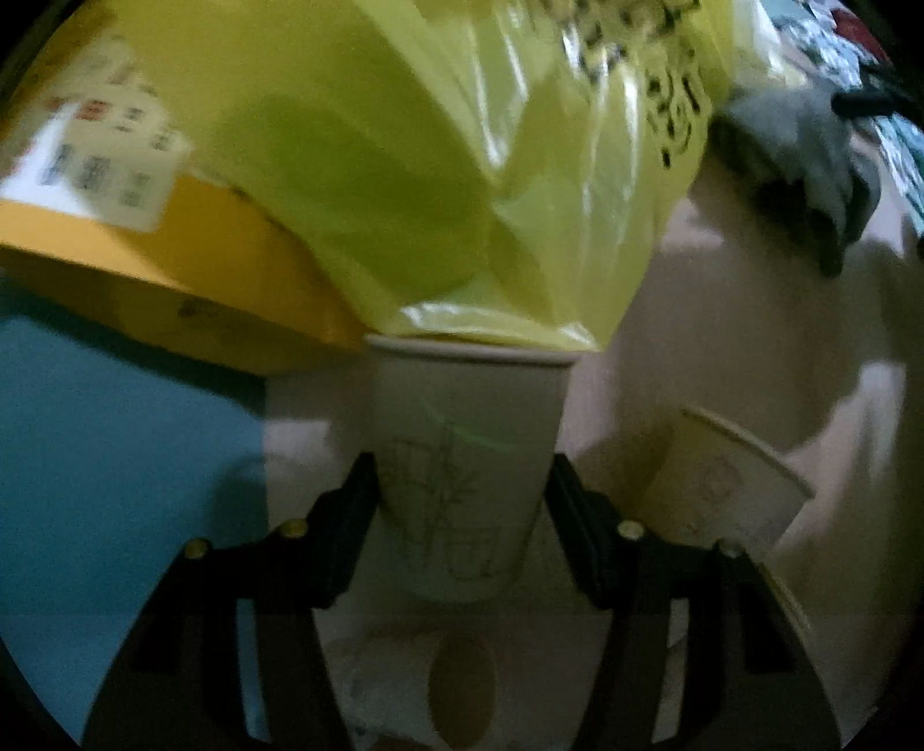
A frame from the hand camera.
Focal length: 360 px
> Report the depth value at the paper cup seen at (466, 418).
3.5 in.
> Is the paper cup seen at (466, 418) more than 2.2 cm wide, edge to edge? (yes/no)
Yes.
